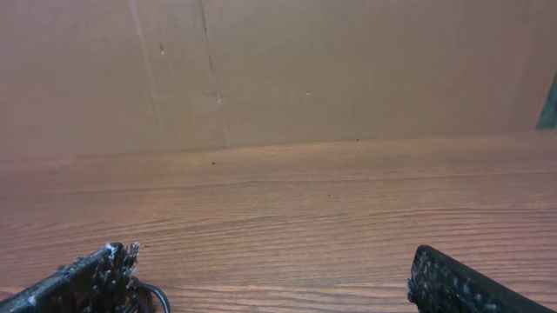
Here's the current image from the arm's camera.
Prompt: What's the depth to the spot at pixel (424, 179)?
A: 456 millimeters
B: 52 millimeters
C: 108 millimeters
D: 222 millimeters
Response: A

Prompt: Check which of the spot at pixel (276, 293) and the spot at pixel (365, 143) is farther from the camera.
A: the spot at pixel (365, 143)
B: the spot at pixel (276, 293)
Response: A

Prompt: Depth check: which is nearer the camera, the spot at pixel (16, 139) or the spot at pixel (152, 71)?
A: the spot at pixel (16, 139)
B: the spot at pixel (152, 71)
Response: B

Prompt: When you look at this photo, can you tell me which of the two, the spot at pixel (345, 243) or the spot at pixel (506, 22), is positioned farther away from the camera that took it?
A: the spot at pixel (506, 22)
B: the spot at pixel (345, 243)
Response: A

